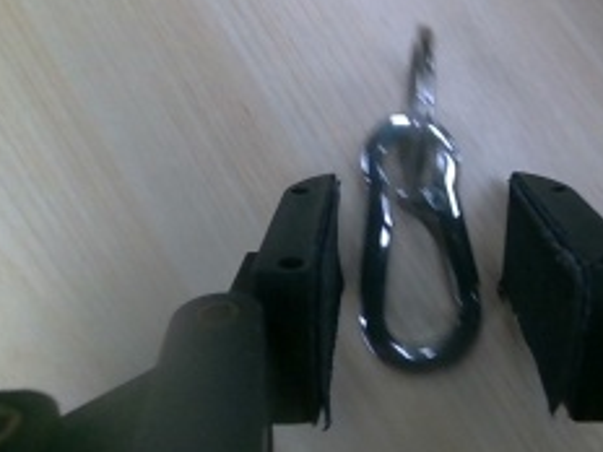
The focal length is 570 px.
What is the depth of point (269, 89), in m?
0.116
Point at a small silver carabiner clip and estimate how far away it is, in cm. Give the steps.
Location: (406, 136)
Edges: (419, 29), (419, 370)
Apparent span = 370 - 29 = 341 px
Physical span ≈ 6.8 cm
Distance from the camera = focal length × physical span / apparent span = 570 × 6.8 / 341 = 11.4 cm
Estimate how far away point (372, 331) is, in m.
0.111
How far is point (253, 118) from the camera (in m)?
0.115
